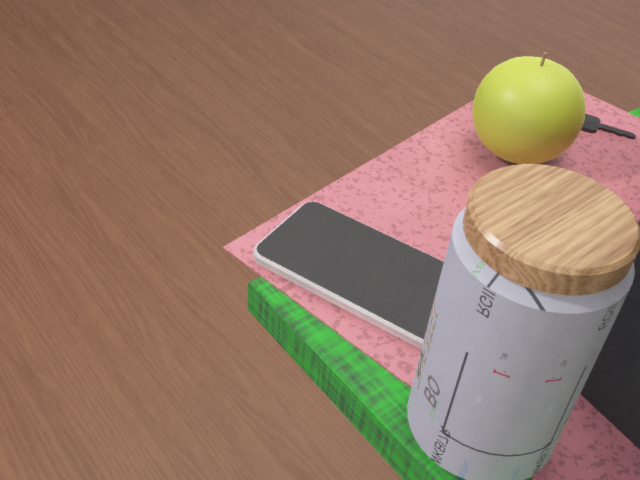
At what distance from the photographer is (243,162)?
1.801 meters

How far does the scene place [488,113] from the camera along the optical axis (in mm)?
601

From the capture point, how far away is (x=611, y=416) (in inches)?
17.72

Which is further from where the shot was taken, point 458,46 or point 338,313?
point 458,46

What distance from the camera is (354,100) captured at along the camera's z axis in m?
2.040

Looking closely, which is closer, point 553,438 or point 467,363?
point 467,363

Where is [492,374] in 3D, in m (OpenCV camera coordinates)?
(0.076, 0.059, 0.359)

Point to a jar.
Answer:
(519,318)

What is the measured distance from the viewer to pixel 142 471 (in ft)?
3.937

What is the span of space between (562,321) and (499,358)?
0.114 feet

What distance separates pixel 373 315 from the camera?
1.599 feet

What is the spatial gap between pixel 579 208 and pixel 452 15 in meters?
2.233

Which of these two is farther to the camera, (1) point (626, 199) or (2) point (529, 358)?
(1) point (626, 199)

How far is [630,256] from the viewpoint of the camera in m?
0.328

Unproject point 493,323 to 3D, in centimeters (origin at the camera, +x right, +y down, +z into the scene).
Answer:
(7.3, 3.5, 34.2)

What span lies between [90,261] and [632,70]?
5.265 feet

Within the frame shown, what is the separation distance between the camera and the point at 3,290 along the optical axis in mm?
1447

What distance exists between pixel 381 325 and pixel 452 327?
0.410 feet
